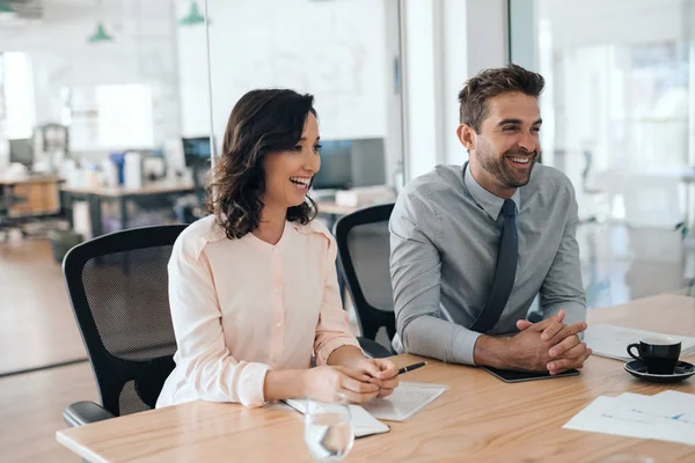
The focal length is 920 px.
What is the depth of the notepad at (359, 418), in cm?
161.9
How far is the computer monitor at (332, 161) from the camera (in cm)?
461.3
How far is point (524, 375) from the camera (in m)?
1.94
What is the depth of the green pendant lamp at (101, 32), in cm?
415.2
